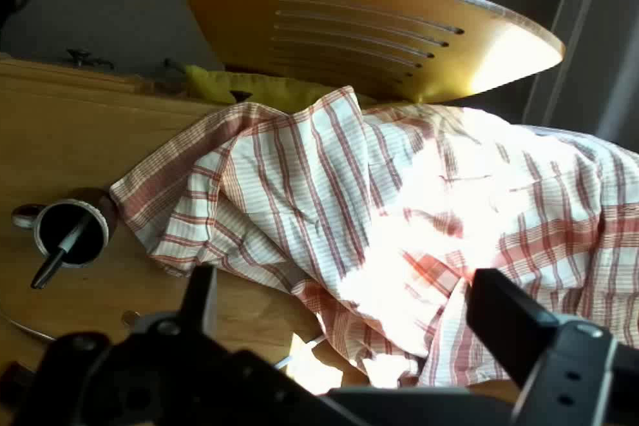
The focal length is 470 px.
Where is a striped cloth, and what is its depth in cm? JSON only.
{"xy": [352, 205], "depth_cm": 54.7}
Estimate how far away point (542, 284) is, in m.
0.626
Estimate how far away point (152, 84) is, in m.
0.555
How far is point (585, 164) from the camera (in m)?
0.585
